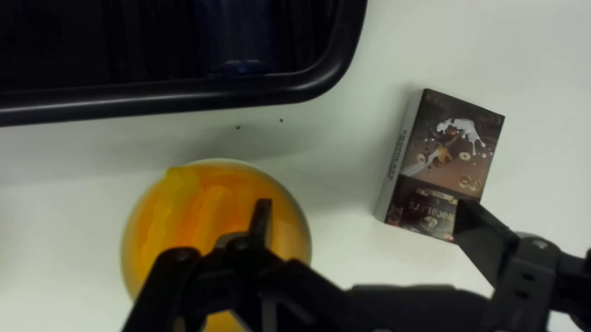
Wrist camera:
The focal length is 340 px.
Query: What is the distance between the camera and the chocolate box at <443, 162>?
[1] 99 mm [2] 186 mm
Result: 2
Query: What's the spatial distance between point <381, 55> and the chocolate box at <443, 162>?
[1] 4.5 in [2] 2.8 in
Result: 2
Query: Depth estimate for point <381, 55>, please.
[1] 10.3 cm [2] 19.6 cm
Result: 2
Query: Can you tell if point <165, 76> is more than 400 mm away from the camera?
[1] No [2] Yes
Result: 1
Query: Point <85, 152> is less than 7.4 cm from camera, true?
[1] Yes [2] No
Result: 2
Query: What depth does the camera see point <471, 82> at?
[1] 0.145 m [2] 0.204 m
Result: 2
